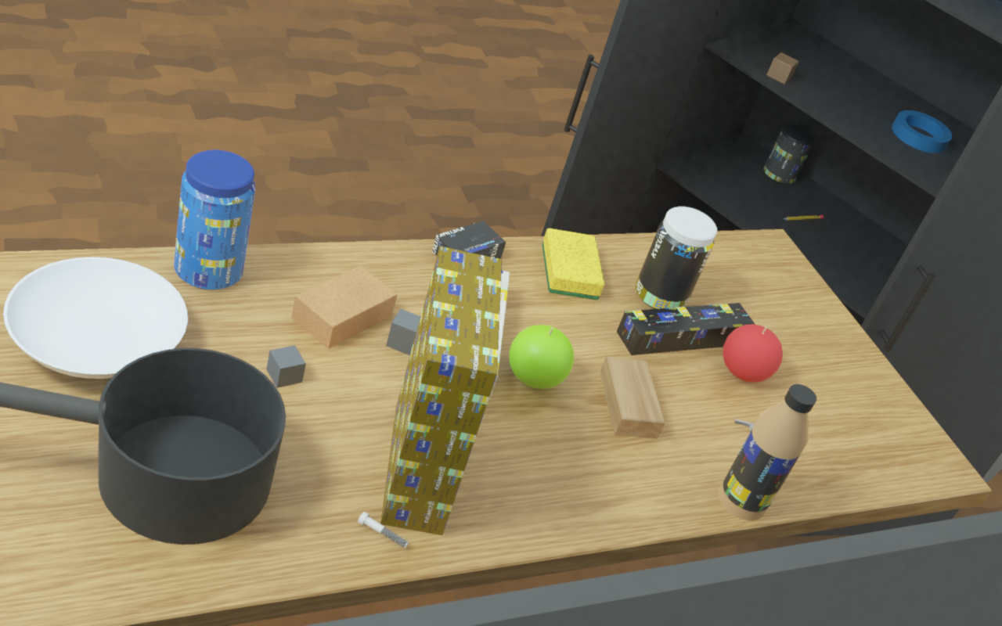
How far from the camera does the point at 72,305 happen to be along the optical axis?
131.2cm

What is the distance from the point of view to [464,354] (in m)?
1.071

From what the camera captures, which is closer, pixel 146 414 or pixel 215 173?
pixel 146 414

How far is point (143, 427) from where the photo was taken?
121.1 cm

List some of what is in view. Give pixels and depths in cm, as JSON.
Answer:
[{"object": "block", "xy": [632, 397], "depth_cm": 139.1}, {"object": "bolt", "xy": [382, 530], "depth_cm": 118.2}]

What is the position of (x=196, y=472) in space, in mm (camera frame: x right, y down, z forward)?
(-300, 157, 1185)

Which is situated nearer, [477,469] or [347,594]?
[347,594]

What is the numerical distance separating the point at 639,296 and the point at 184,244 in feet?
1.924

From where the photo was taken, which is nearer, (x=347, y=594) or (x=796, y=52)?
(x=347, y=594)

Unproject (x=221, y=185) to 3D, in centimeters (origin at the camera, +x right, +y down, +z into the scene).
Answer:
(-30.2, -13.8, 130.3)

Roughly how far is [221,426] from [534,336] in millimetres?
363

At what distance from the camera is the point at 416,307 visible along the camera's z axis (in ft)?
4.801

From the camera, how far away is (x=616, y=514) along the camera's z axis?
1286 mm

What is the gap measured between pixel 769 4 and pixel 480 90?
0.959 m

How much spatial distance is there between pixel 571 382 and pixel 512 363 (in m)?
0.088

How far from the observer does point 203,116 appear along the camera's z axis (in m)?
2.790

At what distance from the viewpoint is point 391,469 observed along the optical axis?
1.198m

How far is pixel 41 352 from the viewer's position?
4.077 ft
